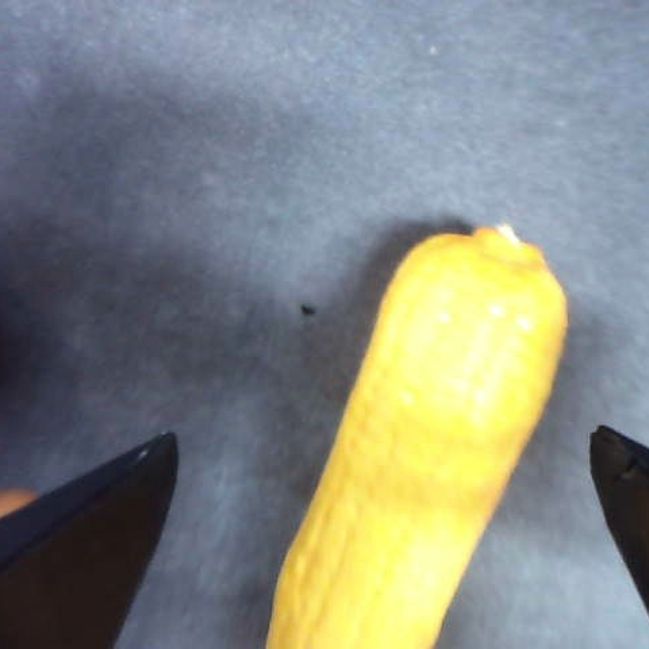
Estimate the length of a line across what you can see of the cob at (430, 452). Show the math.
True span ~ 3.9 cm
Edge pixels: (341, 419), (508, 482)
Span in the image = sqrt((508 - 341)**2 + (482 - 419)**2) = 178 px
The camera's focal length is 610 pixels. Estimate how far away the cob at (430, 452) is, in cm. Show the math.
Depth = focal length * true span / span in the image = 610 * 3.9 / 178 = 13.4 cm
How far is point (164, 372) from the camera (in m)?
0.175
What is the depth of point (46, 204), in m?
0.180
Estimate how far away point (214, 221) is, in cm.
17.3
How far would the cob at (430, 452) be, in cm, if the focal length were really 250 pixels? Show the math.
Depth = focal length * true span / span in the image = 250 * 3.9 / 178 = 5.5 cm
